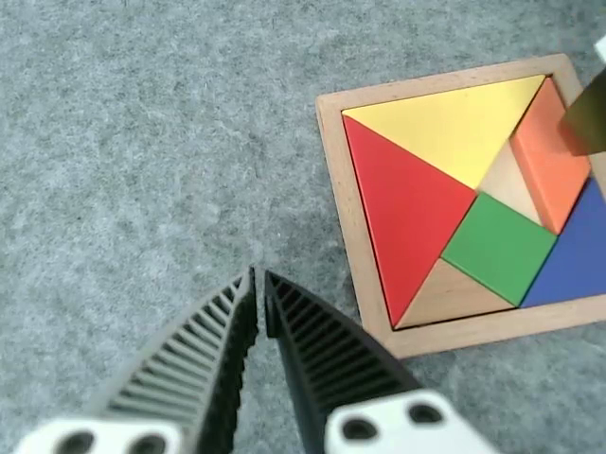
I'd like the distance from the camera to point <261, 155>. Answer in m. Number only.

0.180

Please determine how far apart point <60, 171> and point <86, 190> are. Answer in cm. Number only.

1.4

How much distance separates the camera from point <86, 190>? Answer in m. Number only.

0.176

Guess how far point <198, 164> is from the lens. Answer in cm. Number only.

17.9

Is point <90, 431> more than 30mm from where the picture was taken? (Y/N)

Y

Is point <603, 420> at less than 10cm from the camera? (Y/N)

N

